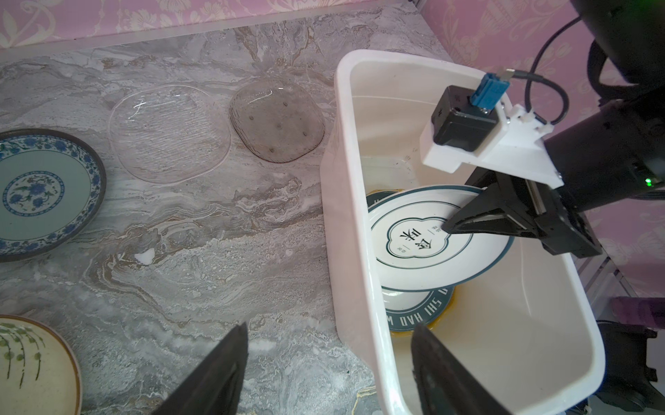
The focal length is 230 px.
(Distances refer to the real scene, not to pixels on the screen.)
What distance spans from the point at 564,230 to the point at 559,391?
5.27 inches

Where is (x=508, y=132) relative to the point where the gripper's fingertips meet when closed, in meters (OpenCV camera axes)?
(0.122, -0.096, 0.063)

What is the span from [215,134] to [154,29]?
0.712 ft

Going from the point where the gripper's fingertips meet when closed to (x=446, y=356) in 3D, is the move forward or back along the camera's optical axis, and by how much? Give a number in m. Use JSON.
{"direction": "back", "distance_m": 0.022}

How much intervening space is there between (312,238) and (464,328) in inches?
9.30

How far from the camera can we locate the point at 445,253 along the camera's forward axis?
27.1cm

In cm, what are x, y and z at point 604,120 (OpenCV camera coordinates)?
(18.0, -5.1, 15.3)

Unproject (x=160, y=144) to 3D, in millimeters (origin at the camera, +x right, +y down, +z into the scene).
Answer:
(-245, -81, 336)

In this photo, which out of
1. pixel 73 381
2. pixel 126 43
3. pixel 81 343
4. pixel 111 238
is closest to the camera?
pixel 73 381

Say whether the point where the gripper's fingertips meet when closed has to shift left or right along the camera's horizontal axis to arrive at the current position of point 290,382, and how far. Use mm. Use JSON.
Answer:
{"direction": "left", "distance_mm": 50}

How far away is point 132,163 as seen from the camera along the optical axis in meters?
0.32

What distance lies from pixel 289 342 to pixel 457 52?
29.94 inches

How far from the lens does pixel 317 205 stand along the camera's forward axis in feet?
1.23

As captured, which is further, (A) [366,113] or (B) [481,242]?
(A) [366,113]

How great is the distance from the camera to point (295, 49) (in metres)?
0.46

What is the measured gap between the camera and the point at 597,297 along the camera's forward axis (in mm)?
478

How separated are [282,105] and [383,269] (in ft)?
1.01

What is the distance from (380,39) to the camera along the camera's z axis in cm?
53.7

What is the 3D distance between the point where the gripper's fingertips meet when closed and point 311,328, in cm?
25.0

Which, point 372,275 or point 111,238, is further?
point 111,238

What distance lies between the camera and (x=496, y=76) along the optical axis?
0.455ft

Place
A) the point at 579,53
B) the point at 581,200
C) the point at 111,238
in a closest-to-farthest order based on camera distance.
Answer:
the point at 581,200, the point at 111,238, the point at 579,53

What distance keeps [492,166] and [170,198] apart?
14.40 inches

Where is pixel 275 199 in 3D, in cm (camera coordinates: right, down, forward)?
(-8.3, -0.7, 35.8)

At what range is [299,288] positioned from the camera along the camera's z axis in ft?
1.08

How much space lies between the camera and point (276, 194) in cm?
36.1

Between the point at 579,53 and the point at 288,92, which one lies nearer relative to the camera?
the point at 288,92
